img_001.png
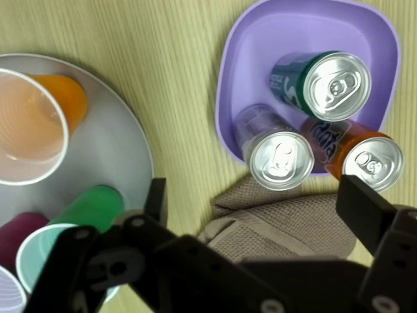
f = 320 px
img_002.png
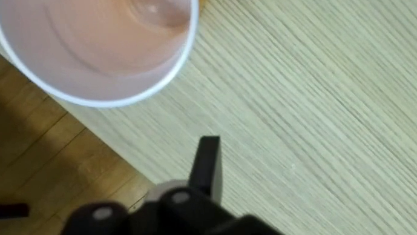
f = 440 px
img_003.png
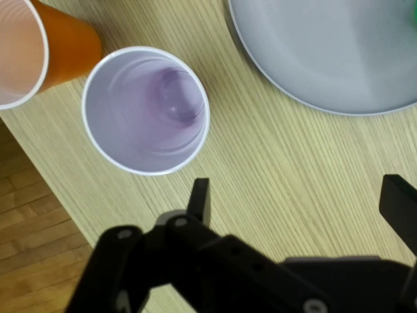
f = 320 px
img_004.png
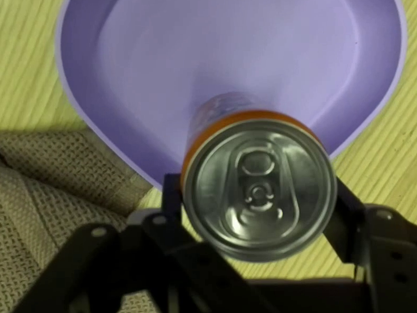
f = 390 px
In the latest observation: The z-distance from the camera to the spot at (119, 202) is 270 millimeters.
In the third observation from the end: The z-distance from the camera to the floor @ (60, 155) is 1197 millimeters.
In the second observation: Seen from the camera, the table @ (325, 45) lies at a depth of 300 millimeters.
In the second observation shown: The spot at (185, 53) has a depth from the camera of 203 millimeters.
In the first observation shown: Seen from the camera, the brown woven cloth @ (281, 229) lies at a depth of 393 millimeters.
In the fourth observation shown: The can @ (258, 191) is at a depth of 146 millimeters.
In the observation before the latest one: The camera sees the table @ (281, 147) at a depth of 343 millimeters.
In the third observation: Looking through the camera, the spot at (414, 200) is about 126 millimeters away.
